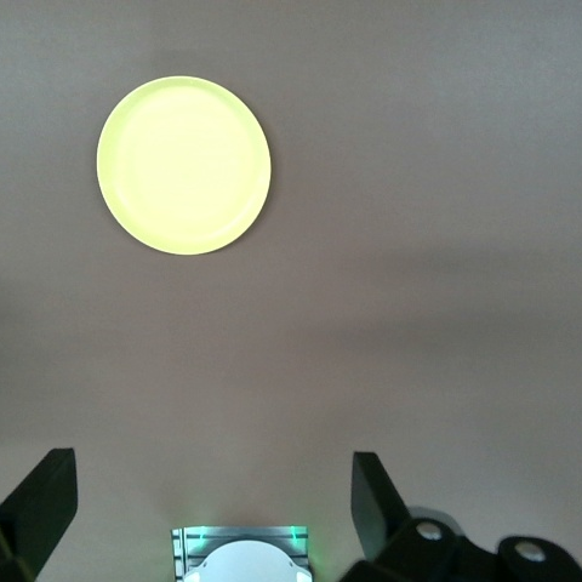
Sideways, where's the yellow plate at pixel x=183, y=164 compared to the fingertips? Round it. left 6 cm
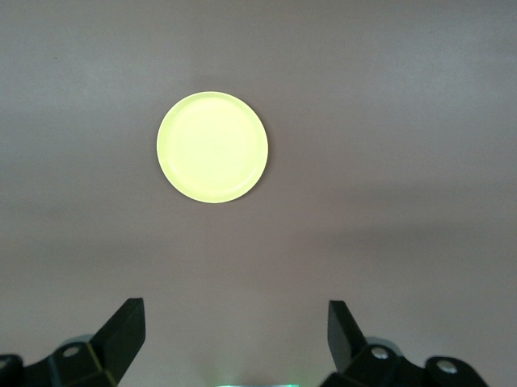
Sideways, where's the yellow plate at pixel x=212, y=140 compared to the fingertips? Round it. left 7 cm
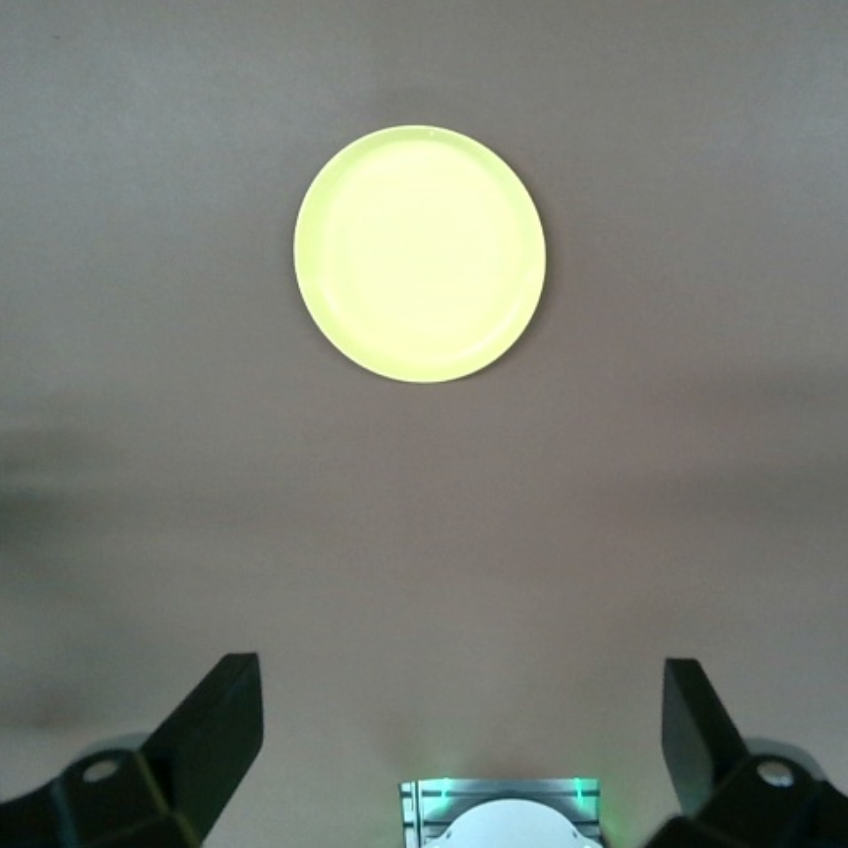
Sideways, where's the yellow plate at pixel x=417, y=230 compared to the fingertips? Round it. left 6 cm
